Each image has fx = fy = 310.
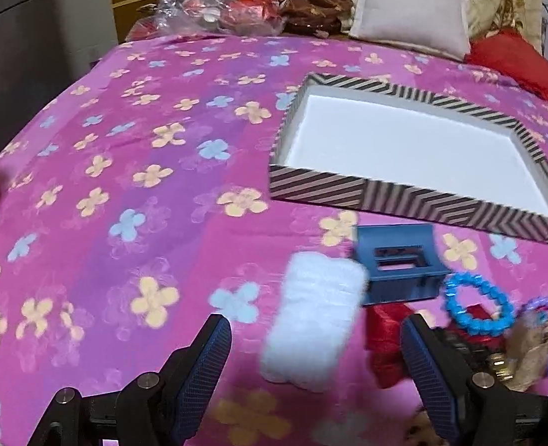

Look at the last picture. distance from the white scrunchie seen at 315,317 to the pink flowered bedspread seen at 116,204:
23.4cm
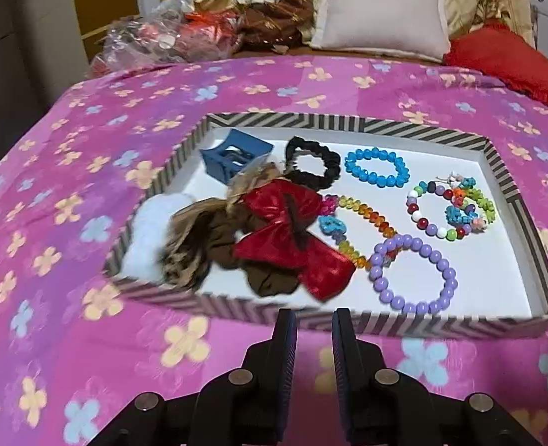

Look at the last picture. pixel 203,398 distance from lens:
6.9cm
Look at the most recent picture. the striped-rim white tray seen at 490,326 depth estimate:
14.7cm
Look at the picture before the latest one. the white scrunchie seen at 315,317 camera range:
16.0cm
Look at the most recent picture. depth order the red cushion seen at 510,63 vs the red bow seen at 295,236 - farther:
The red cushion
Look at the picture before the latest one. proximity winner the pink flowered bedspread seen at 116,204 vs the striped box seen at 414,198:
The striped box
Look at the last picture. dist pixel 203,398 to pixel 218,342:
13.3cm
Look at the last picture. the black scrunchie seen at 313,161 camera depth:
31.7cm
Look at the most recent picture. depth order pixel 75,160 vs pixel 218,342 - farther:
Pixel 75,160
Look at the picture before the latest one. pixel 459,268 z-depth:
21.8cm
